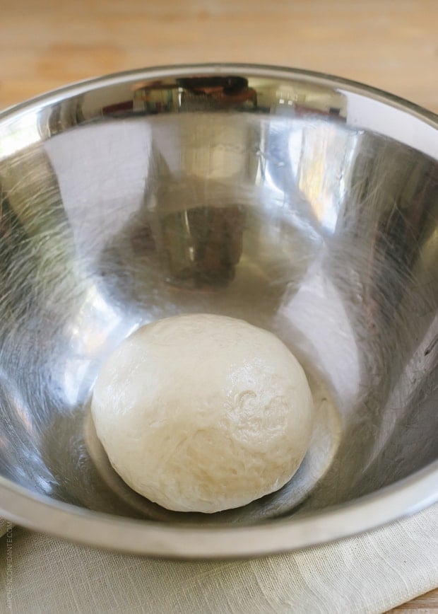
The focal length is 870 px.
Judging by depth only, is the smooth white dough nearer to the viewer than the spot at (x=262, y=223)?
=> Yep.
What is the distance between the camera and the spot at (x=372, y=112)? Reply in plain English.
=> 57.9 centimetres, roughly.
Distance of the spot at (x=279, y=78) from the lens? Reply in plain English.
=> Around 59.9 centimetres.
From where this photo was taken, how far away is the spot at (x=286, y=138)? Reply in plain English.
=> Looks like 61.5 centimetres.
